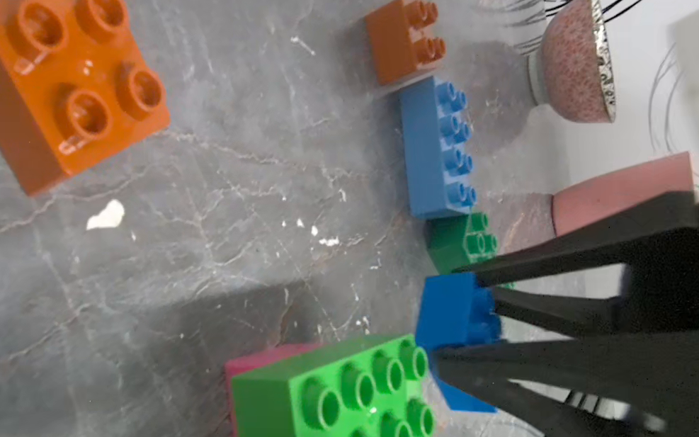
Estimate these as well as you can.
viewer distance to the spot at (338, 147) (meters): 0.21
distance camera to the spot at (679, 44) (meters): 0.12
point-to-point distance the spot at (570, 358)–the spot at (338, 86) (meters): 0.13
farther object (the spot at (570, 358) | the spot at (508, 29)): spot at (508, 29)
distance to the spot at (453, 91) minus distance to the spot at (287, 231) (meters): 0.10
the spot at (338, 86) depth from viewpoint (meters): 0.22
the spot at (287, 231) to the spot at (508, 29) dist (meters): 0.40
the spot at (453, 91)–the spot at (338, 147) distance (meters): 0.09
